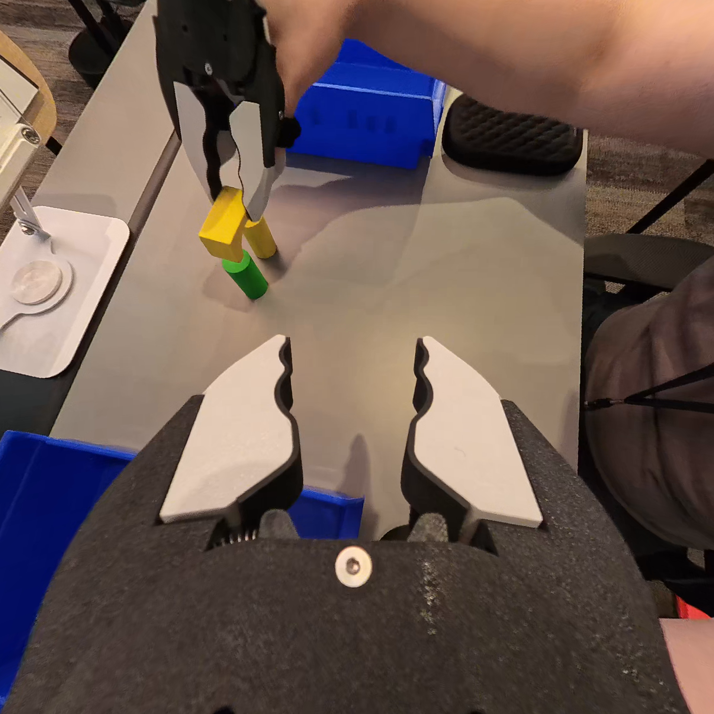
The spot at column 257, row 26 and the spot at column 432, row 120: which of them is farther from the lens?
1: the spot at column 432, row 120
2: the spot at column 257, row 26
1: the spot at column 432, row 120
The spot at column 515, row 424 and the spot at column 151, row 254: which of them is farther from the lens?
1: the spot at column 151, row 254
2: the spot at column 515, row 424
1: the spot at column 151, row 254
What depth would a depth sensor at the camera report for the spot at column 363, row 125?
1: 0.368 meters
2: 0.626 meters
1: 0.368 meters
how far is it the spot at column 432, row 120 to the spot at column 568, row 138
1: 0.055 meters
2: 0.208 meters
3: 0.404 meters
4: 0.107 meters
2: 0.208 meters
Less than 0.3 meters from the camera: is that where the spot at column 42, row 332 is?
1: No
2: Yes
1: No
I'd like the distance from the camera to the spot at column 568, row 138.
1: 0.276 meters
2: 0.190 meters
3: 0.402 meters
3: 0.402 meters
If you measured straight from the spot at column 515, row 424 to the spot at column 42, row 332 with a ruler, what would you get?
1: 0.980 meters
2: 1.844 meters
3: 0.521 meters
3: 0.521 meters
Find the distance between the spot at column 363, row 125 and the spot at column 257, row 26.
1: 0.436 meters
2: 0.043 meters
3: 0.201 meters
4: 0.093 meters
3: 0.201 meters
